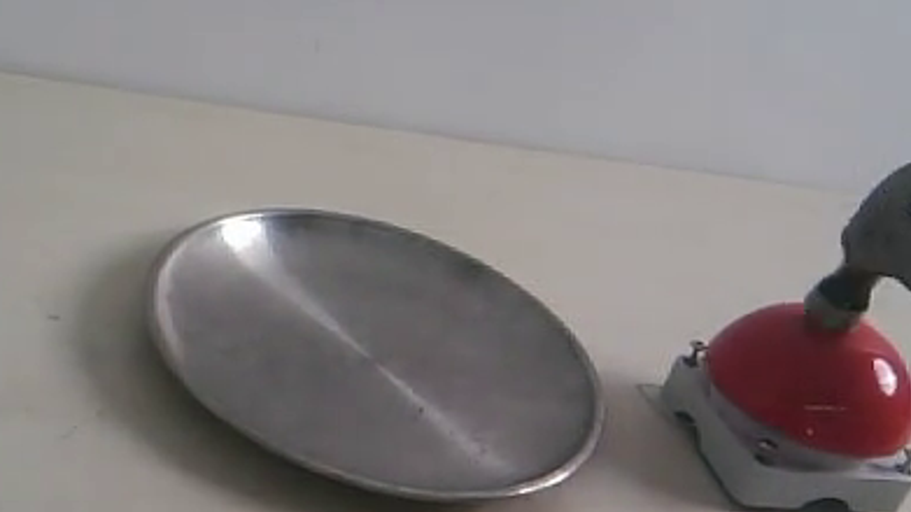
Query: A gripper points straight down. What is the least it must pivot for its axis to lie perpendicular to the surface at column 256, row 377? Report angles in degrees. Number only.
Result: 8
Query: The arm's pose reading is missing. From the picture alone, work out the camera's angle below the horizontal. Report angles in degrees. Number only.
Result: 26
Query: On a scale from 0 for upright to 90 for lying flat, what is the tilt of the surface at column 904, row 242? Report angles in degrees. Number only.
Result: 8
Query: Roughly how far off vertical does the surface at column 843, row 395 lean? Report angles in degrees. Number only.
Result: 37
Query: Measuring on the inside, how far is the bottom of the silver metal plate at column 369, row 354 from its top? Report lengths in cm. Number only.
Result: 1.8
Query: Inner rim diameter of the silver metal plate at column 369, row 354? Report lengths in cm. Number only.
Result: 18.6
